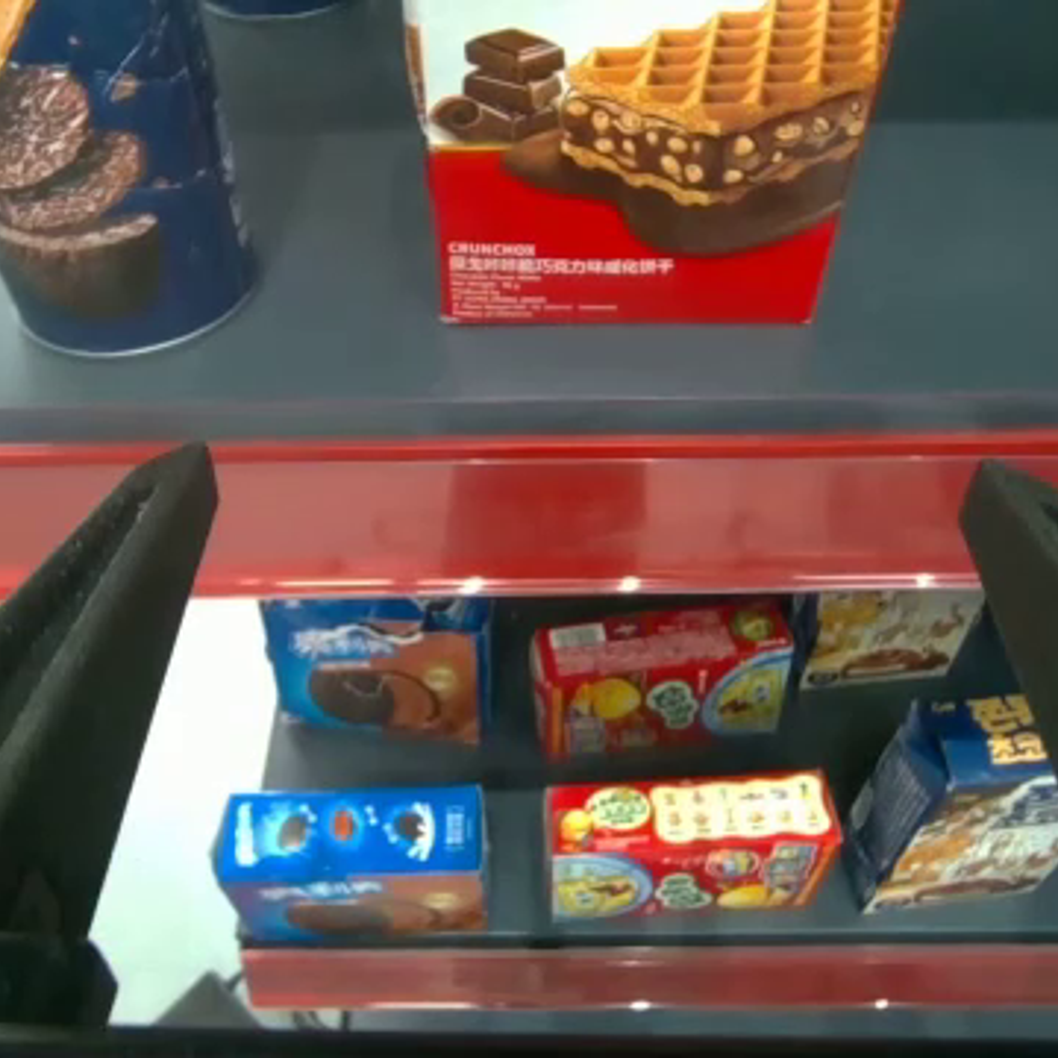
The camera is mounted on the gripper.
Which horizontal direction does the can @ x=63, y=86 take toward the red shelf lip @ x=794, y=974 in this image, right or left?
right
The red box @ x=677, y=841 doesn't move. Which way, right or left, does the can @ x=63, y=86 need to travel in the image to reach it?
right
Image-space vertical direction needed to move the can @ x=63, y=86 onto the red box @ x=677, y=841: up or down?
down
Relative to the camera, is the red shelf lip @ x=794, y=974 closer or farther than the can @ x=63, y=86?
farther
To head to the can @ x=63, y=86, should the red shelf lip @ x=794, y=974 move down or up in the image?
up
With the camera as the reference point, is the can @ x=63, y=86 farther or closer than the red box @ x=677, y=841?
closer
